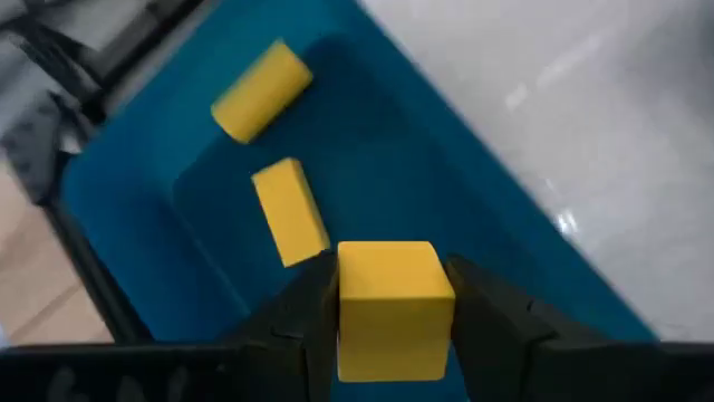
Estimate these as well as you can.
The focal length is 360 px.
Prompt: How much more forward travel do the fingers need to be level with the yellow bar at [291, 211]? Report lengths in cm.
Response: Close to 12.5 centimetres.

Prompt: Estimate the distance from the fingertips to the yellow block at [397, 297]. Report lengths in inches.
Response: 0.9 inches, roughly.

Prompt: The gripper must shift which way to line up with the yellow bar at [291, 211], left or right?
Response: It's left for the yellow bar at [291, 211].

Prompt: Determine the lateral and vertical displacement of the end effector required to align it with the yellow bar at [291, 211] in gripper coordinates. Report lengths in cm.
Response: The gripper should go 5.6 centimetres to the left and 3.0 centimetres down.

